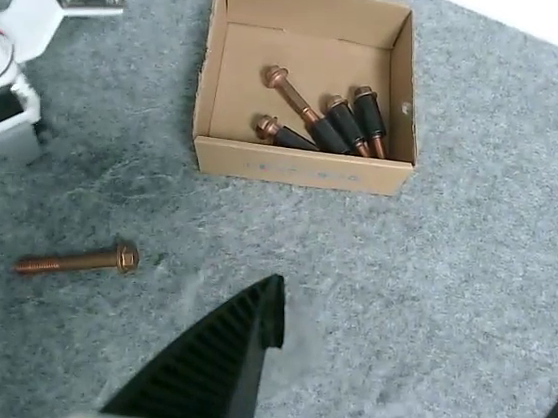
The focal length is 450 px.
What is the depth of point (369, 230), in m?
0.343
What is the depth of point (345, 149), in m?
0.346
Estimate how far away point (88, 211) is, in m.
0.314
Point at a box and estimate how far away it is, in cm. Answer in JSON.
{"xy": [298, 169], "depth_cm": 32.1}
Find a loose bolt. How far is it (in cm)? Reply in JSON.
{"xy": [77, 260], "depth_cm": 29.5}
